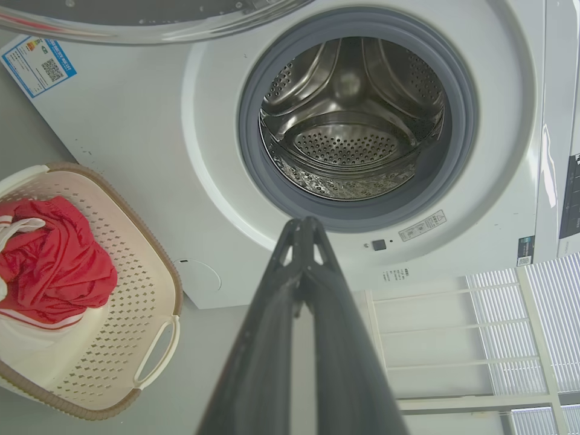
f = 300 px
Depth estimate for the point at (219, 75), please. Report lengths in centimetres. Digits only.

41.4

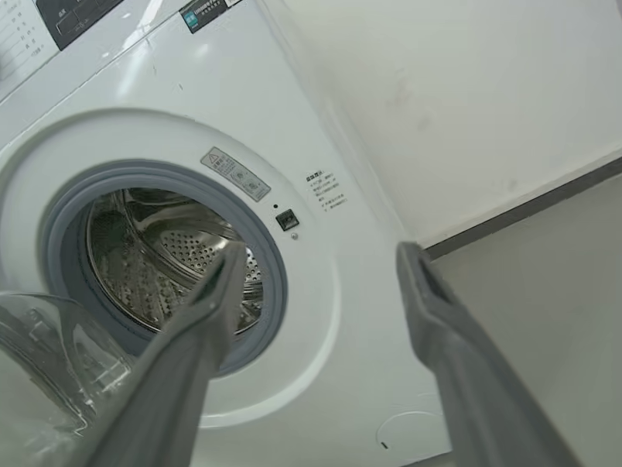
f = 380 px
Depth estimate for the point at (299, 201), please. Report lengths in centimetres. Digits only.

46.1

